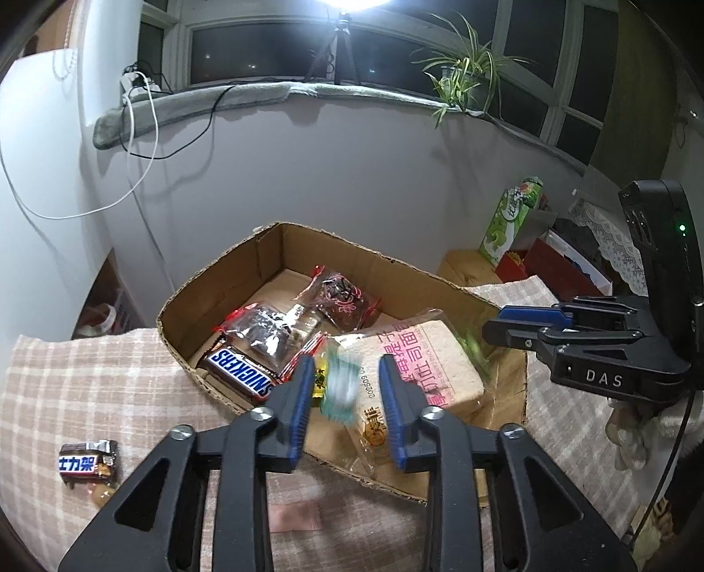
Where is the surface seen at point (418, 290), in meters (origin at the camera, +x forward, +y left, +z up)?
(0.240, -0.065, 0.002)

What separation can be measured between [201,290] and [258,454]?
0.171 meters

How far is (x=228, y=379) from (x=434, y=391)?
14.6 centimetres

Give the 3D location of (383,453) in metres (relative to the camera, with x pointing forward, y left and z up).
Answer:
(0.146, -0.022, -0.100)

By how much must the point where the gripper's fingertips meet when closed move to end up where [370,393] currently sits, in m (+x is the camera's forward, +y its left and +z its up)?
(0.033, -0.015, -0.029)

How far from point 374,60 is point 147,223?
117.3cm

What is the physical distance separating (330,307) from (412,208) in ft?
1.718

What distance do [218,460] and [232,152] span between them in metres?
0.544

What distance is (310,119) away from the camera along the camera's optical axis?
1.475 feet

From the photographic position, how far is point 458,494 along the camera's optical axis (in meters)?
0.045

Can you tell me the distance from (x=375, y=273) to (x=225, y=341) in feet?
0.477

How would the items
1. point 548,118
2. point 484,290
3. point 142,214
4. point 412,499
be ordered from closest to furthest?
point 412,499 → point 484,290 → point 142,214 → point 548,118

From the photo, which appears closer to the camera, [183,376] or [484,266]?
[183,376]

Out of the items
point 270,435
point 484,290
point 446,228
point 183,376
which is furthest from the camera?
point 446,228

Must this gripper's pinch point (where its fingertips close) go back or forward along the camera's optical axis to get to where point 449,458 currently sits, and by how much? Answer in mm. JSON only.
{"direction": "back", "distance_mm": 73}

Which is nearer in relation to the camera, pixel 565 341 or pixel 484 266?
pixel 565 341

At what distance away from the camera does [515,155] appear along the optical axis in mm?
608

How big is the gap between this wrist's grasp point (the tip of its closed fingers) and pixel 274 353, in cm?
8.2

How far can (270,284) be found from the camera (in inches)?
10.90

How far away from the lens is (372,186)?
59.2 cm

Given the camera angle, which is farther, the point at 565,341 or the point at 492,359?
the point at 492,359

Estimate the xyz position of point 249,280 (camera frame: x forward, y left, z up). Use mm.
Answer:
(256, 96, 12)

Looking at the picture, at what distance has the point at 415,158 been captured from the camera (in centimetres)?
56.4

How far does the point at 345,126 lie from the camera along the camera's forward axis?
47.6 centimetres

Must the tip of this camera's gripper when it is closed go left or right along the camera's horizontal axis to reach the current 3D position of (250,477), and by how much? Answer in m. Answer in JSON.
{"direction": "left", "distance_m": 0.023}

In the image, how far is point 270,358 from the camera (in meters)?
0.189

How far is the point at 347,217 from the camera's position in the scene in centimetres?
63.4
